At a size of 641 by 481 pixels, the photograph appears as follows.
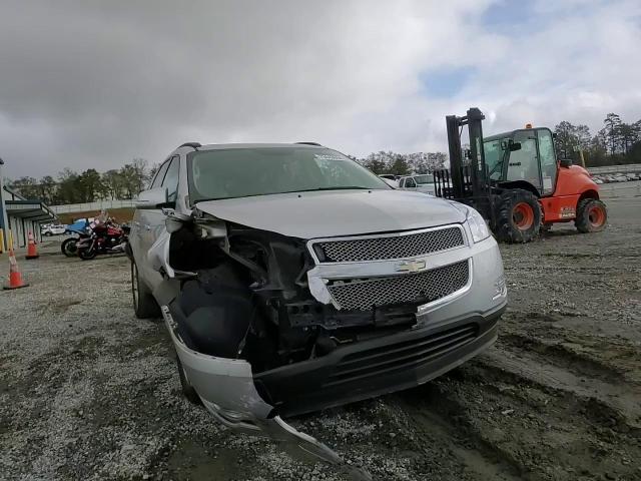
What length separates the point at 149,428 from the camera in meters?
2.84

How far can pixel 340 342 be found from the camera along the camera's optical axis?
2.25 m

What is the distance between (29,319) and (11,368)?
89.0 inches

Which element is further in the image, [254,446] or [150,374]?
[150,374]

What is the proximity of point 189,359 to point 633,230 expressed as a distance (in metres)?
11.2

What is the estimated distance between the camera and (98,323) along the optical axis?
5.63 meters

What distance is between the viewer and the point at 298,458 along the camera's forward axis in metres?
2.44

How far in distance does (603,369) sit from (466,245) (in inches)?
54.1

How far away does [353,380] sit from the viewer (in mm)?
2248

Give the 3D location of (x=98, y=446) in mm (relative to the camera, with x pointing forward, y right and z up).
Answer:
(2680, -1286, -1193)

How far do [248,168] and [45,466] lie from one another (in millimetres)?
2405

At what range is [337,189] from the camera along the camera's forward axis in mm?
3613

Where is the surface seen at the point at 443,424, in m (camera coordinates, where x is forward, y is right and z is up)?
(2.63, 0.70, -1.05)

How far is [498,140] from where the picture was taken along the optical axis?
1090 cm

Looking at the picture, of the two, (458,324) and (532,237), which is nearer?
(458,324)

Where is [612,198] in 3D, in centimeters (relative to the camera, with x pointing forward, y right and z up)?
(2573, 1625, 231)

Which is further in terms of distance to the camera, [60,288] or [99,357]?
[60,288]

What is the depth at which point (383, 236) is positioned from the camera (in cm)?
239

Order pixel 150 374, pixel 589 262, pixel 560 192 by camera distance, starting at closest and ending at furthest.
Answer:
pixel 150 374
pixel 589 262
pixel 560 192

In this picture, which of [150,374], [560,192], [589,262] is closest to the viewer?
[150,374]

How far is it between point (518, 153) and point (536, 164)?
0.48 metres

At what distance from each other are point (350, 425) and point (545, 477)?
1044 mm

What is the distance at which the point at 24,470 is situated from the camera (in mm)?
2490
